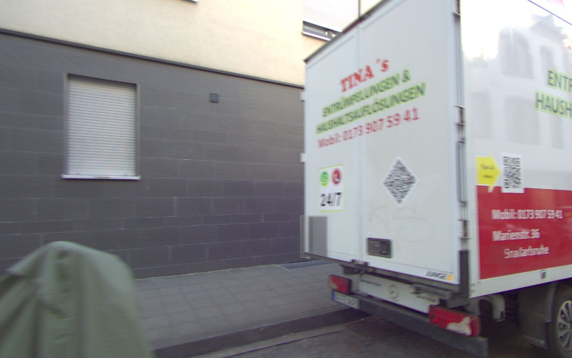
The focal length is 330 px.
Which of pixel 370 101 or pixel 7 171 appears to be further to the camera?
pixel 7 171

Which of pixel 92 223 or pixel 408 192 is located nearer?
pixel 408 192

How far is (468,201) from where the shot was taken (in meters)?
2.25

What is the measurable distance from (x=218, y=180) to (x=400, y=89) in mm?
3796

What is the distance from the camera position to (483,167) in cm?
235

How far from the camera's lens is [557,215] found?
279 cm

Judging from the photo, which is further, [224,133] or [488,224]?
[224,133]

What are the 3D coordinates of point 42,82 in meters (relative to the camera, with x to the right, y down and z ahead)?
(-3.27, -1.24, 4.66)

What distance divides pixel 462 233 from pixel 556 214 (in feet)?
4.18

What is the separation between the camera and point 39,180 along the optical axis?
4612 mm

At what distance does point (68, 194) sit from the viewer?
4760 millimetres

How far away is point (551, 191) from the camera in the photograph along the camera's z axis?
279cm

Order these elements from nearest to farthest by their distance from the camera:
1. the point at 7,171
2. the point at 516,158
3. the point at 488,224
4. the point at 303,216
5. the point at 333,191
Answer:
the point at 488,224 → the point at 516,158 → the point at 333,191 → the point at 303,216 → the point at 7,171

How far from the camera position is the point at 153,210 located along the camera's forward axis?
5.26 metres

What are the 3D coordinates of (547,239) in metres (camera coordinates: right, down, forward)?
(2.20, 0.48, 2.72)

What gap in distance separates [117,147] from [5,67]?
1.56m

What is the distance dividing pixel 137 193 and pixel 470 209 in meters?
4.61

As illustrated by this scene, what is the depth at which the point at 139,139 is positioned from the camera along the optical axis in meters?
5.22

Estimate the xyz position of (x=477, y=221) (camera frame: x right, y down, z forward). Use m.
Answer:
(1.34, 0.29, 2.28)

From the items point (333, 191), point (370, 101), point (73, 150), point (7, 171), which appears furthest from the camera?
point (73, 150)

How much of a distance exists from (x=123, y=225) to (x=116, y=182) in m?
0.61

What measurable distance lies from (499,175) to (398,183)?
72 centimetres

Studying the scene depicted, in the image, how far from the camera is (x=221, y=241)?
5.81 meters
